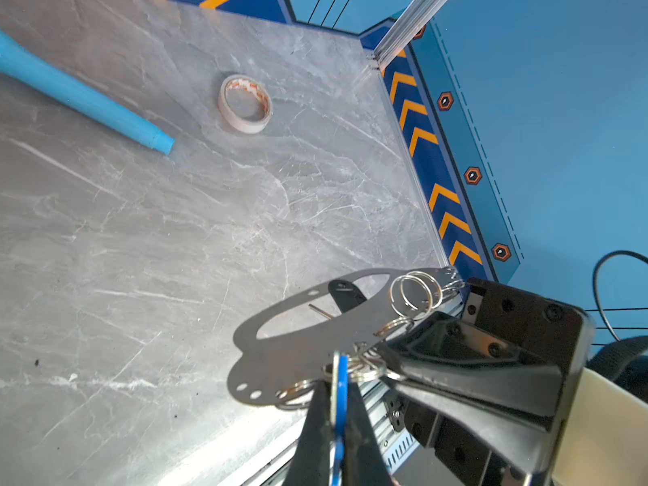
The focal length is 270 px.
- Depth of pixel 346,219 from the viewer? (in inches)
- 23 in
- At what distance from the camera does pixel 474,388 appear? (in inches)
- 4 in
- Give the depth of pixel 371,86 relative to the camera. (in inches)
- 28 in
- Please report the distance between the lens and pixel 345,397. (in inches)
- 3 in
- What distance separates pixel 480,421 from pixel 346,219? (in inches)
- 19 in
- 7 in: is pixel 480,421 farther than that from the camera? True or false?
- false
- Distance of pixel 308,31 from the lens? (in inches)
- 25 in
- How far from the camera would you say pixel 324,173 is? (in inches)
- 23 in
